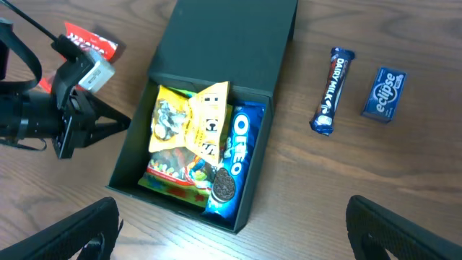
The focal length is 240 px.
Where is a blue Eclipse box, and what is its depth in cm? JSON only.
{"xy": [380, 105], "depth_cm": 33.5}
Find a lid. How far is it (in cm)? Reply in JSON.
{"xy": [221, 45], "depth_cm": 35.1}
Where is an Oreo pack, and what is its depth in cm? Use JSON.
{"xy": [224, 202], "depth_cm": 31.0}
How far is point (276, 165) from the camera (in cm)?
36.7
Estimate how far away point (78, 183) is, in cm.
43.7
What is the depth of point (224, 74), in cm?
33.7
